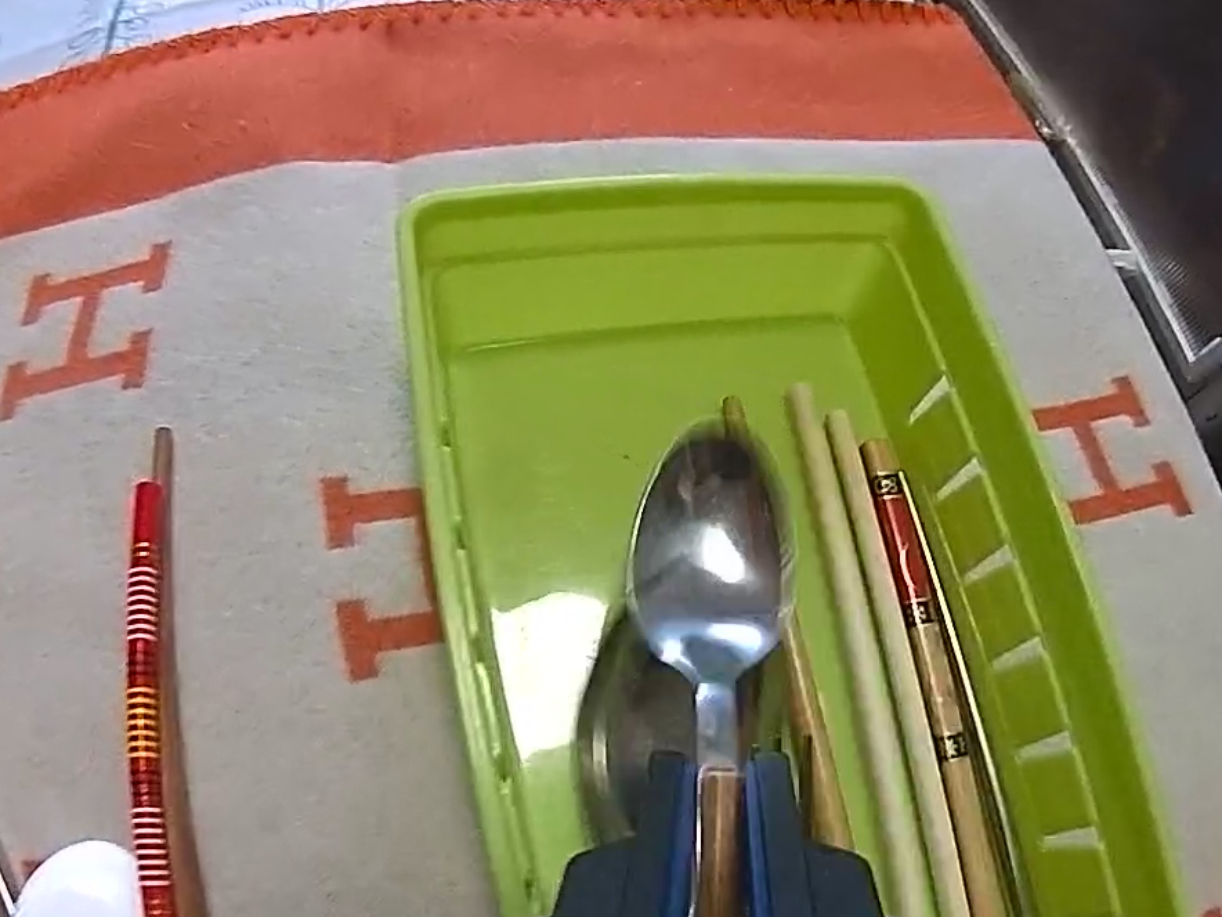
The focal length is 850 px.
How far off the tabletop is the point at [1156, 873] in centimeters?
3.9 centimeters

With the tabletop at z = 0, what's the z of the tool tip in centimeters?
3.0 centimeters

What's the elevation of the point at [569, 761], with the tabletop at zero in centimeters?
0.0 centimeters

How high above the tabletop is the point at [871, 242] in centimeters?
2.5 centimeters

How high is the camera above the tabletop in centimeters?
16.1 centimeters

